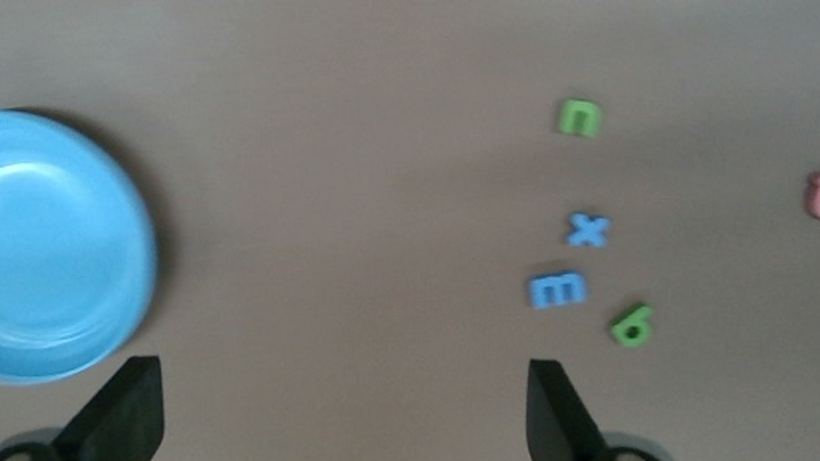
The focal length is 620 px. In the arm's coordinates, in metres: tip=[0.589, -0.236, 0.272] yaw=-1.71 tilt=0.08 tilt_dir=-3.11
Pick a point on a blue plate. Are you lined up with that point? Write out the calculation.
Blue plate: at (10, 248)
Where the gripper would land: (363, 180)
Offset right in the image ≈ -0.259 m
Offset up in the image ≈ -0.044 m
Image right, in the arm's axes = (cos(yaw), sin(yaw)) = (cos(-1.71), sin(-1.71)) = (-0.139, -0.990)
Image up, in the arm's axes = (-sin(yaw), cos(yaw)) = (0.990, -0.139)
Move = offset right × image right + offset up × image up = -0.259 × (-0.139, -0.990) + (-0.044) × (0.990, -0.139) = (-0.008, 0.263) m
Goal = tip + move = (0.589, -0.236) + (-0.008, 0.263) = (0.581, 0.027) m
Distance to move = √((-0.008)² + 0.263²) = 0.263 m
Lined up (within 0.02 m)? 0.263 ≥ 0.02, so no
